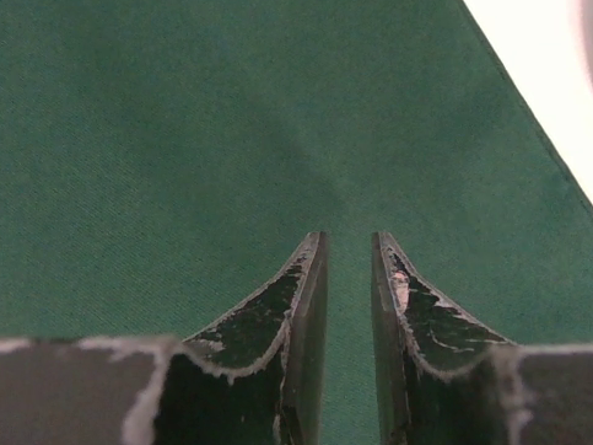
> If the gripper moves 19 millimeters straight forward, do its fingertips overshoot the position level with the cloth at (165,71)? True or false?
False.
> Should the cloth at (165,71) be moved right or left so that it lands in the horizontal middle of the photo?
Right.
